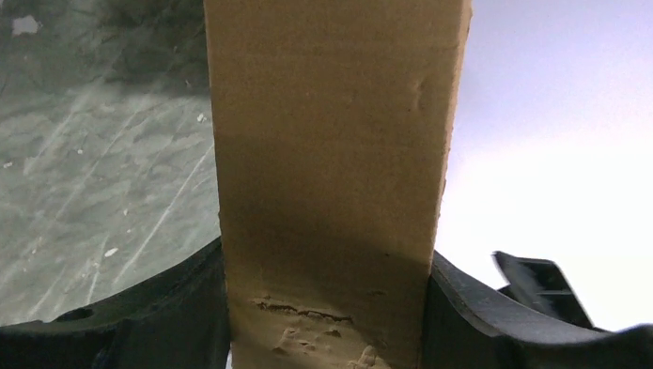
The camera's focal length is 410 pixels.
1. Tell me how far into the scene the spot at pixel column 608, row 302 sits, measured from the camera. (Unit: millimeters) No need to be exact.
646
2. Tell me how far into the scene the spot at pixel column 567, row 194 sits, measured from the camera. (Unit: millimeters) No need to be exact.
649
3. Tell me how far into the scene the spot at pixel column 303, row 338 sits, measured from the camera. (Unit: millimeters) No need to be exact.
120
